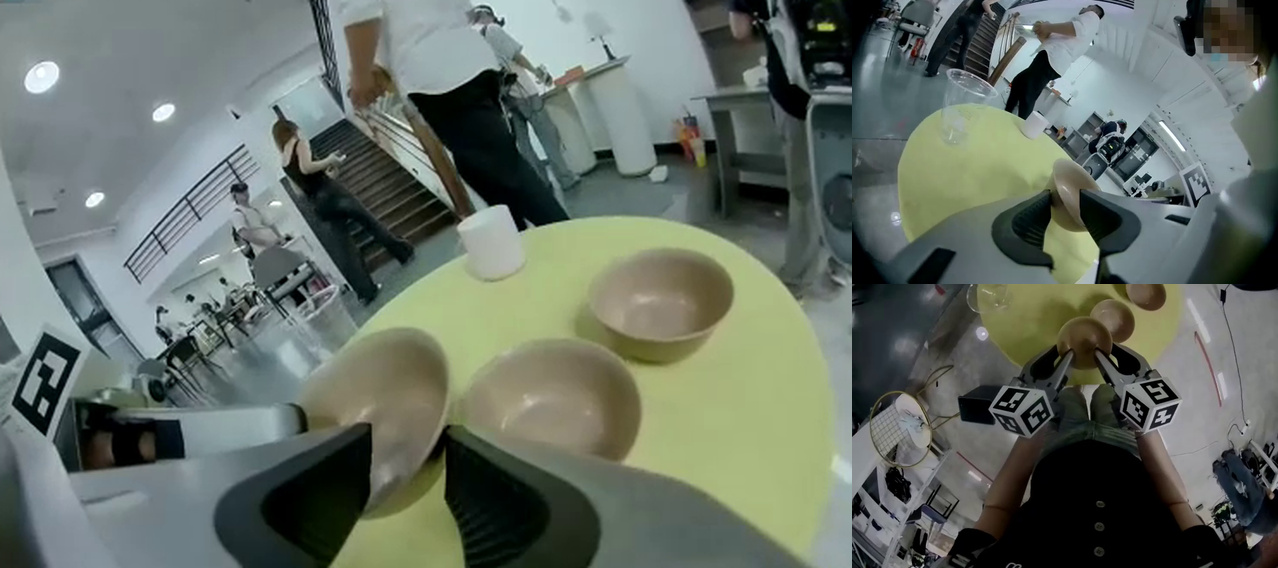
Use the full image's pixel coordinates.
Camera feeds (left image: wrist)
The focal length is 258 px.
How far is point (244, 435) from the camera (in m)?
0.10
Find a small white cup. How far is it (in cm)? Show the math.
Position in the image: (489, 243)
Endpoints: (465, 252), (520, 235)
Span in pixels = sqrt((520 - 465)**2 + (252 - 235)**2) = 58 px
Real span ~ 8.5 cm
Depth = focal length * real span / span in pixels = 258 * 8.5 / 58 = 37.8 cm
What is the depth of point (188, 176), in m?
4.59
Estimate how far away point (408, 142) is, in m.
2.78
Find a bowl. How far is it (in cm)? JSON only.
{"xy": [379, 402], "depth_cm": 15.0}
